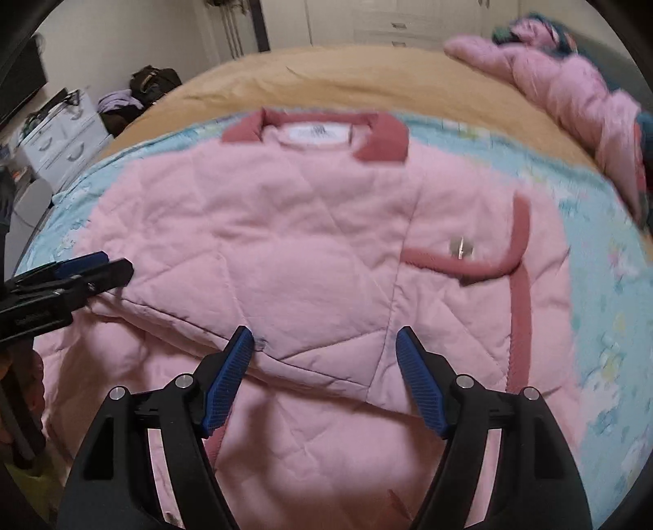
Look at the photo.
Q: Please tell me the depth of the surface at (515, 145) as seen from the camera. No need to be exact.
A: From the lens, the surface at (515, 145) is about 30 centimetres away.
Q: When you look at this photo, can you tell me which of the two, the surface at (179, 243) or the surface at (440, 308), is positioned farther away from the camera that took it?
A: When the surface at (179, 243) and the surface at (440, 308) are compared by camera distance, the farther is the surface at (179, 243).
Q: Which one is less deep in the scene, the surface at (407, 175) or the surface at (254, 422)?
A: In this photo, of the surface at (407, 175) and the surface at (254, 422), the one closer to the camera is the surface at (254, 422).
Q: does the surface at (303, 310) sit further than 8.6 centimetres away from the lens
A: Yes
Q: How long would a straight line from the surface at (440, 308) to the surface at (179, 243) be? No need to be exact.
A: The Euclidean distance from the surface at (440, 308) to the surface at (179, 243) measures 15 centimetres.
